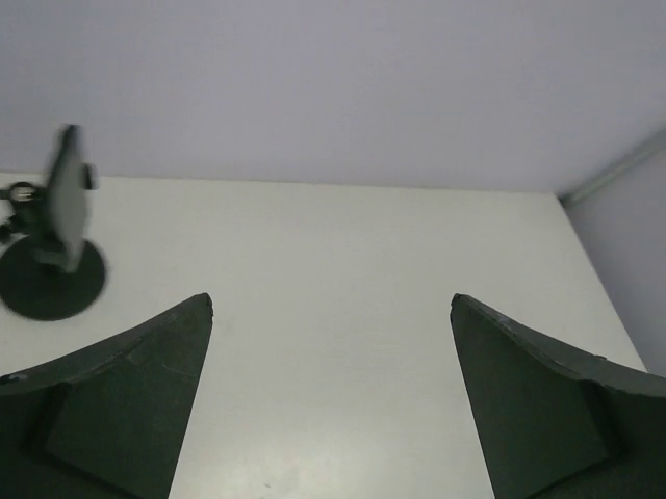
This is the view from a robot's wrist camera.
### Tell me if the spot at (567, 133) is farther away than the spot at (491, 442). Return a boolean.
True

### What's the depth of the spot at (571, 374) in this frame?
3.0 inches

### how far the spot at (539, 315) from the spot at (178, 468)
25.8 inches

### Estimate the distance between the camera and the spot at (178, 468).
17.4 inches

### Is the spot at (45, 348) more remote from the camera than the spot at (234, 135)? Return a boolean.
False

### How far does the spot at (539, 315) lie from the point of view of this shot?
30.1 inches

